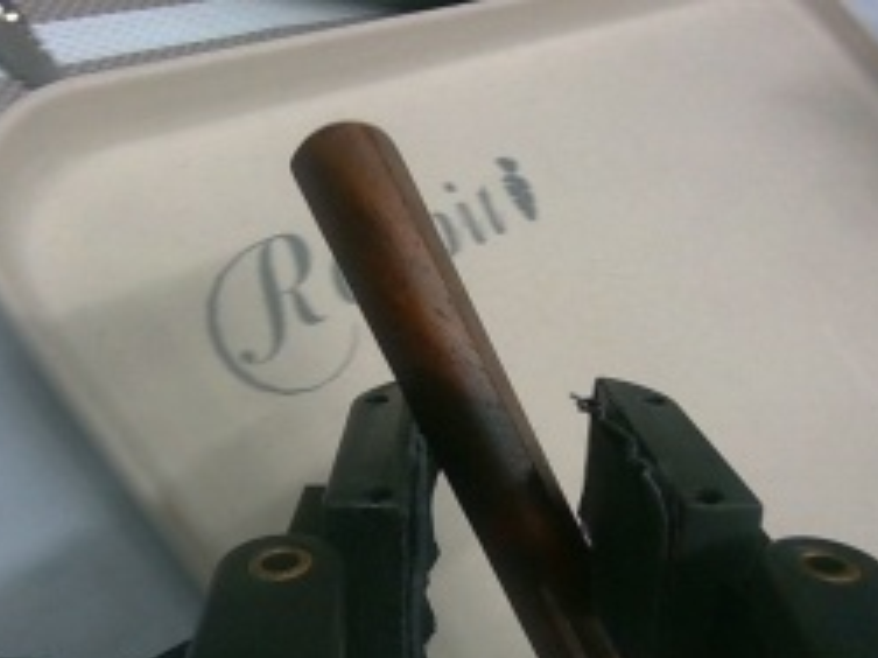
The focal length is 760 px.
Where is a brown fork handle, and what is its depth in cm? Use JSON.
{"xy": [351, 176], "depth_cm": 8.4}
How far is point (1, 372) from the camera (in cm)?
12.1
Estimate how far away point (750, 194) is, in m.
0.250
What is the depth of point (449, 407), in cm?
8.8
